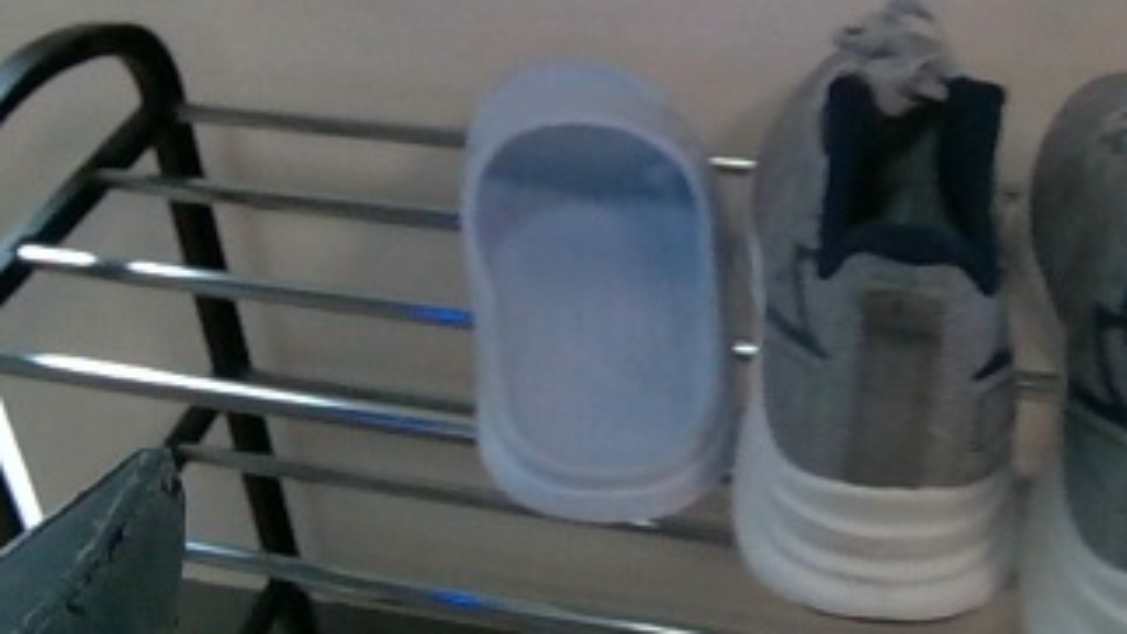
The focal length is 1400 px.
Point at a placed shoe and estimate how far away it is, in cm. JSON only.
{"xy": [876, 432], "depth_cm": 38.1}
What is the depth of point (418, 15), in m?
0.601
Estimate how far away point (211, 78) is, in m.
0.639
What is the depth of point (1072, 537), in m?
0.375
